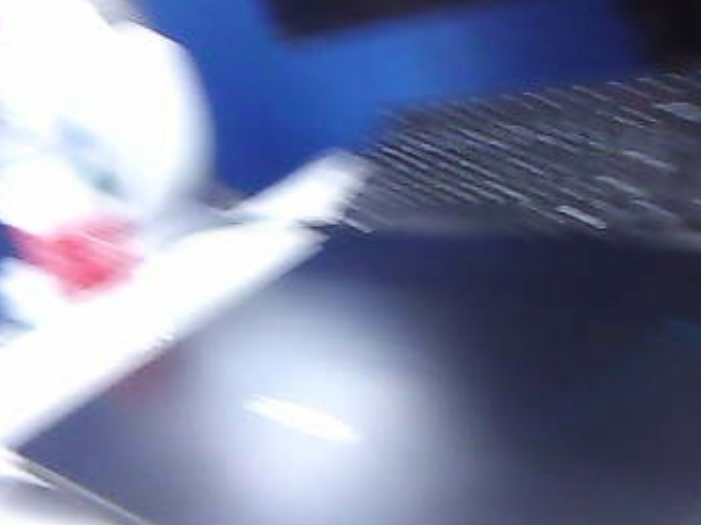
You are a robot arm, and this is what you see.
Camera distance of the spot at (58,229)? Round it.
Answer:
61 cm
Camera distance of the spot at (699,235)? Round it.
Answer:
45 cm
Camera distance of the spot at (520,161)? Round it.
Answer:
58 cm
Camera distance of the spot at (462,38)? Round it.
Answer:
78 cm
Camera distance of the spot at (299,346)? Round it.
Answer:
49 cm
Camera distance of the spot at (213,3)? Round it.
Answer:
98 cm
